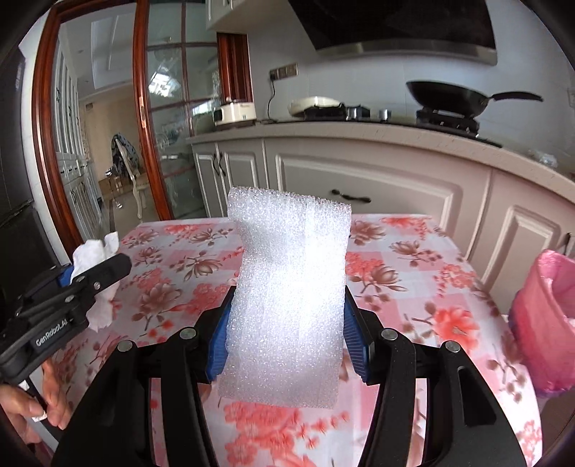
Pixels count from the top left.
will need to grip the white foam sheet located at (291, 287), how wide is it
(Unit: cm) 5 cm
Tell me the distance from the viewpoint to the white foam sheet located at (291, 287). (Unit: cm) 9 cm
